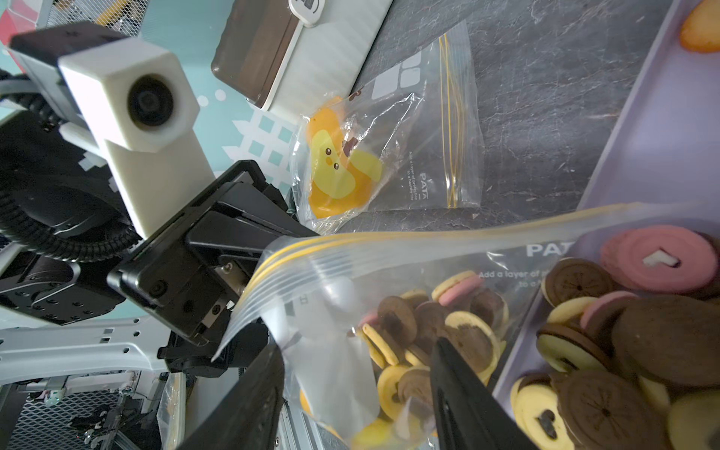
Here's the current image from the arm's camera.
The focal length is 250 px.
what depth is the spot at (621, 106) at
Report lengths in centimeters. About 16.3 centimeters
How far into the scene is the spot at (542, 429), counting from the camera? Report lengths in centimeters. About 12.8 centimeters
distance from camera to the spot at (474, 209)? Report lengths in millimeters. About 222 millimeters
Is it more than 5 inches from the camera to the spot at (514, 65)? Yes
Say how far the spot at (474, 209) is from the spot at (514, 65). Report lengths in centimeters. About 13.2 centimeters
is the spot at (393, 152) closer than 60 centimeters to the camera Yes
